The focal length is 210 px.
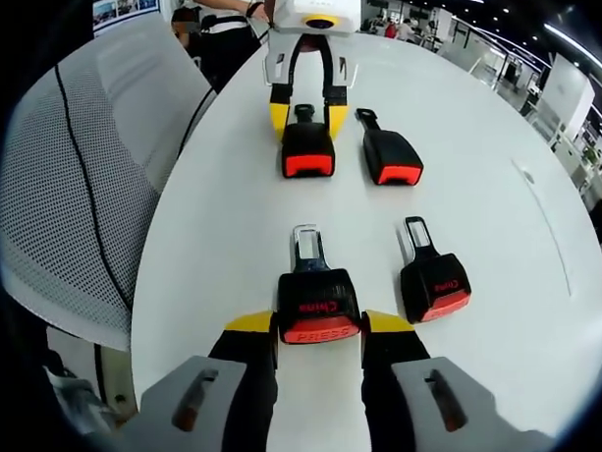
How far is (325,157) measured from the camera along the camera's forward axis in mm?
184

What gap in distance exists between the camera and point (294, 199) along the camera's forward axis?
193 mm

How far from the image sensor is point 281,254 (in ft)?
0.541

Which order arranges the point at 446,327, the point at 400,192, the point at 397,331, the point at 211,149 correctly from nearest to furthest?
the point at 397,331 → the point at 446,327 → the point at 400,192 → the point at 211,149

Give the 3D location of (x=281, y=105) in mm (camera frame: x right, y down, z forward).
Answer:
(-22, -126, 193)

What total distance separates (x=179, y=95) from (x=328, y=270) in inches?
14.11

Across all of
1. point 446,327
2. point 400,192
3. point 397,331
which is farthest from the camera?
point 400,192

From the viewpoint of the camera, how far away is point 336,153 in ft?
0.743

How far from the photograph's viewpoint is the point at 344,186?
7.88 inches

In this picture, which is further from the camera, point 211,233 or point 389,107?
point 389,107

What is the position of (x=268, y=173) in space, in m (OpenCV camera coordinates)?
(-0.034, -0.055, 0.212)

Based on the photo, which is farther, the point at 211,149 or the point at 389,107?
the point at 389,107

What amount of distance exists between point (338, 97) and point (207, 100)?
0.282 m

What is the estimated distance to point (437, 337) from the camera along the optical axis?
121 millimetres

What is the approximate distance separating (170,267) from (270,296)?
0.097 metres

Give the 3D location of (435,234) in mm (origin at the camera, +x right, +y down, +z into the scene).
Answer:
(128, 8, 169)

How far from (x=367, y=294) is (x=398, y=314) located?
0.098 ft

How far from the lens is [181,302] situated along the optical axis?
0.143m

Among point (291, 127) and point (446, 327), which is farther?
point (291, 127)

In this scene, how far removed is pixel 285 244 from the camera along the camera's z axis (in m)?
0.169

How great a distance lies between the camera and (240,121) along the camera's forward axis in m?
0.275

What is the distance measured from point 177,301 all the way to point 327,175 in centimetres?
18.0

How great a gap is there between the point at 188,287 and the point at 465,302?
22.3cm
